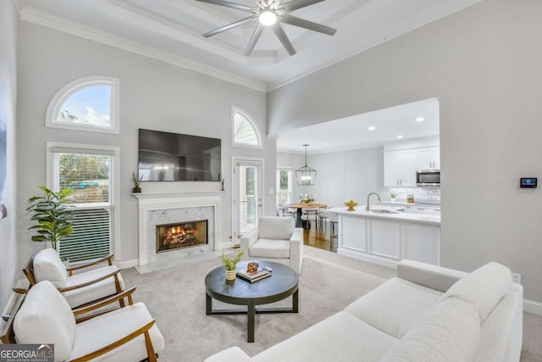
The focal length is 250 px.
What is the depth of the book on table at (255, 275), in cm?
270.1
